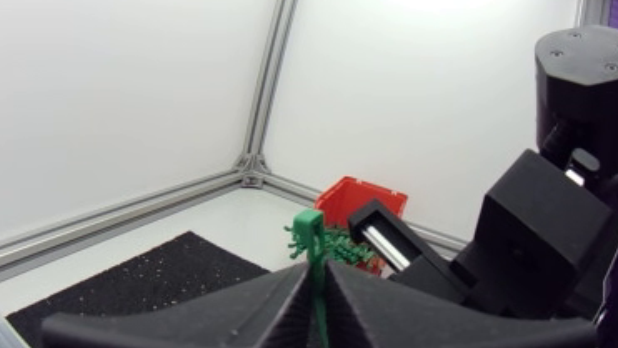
- point [472, 280] distance from lens: 14.0 centimetres.
- depth at point [199, 85]: 73.8 centimetres.
- point [4, 65]/point [522, 90] closer to camera: Point [4, 65].
- distance point [522, 90] to point [187, 183]: 77.3 centimetres.
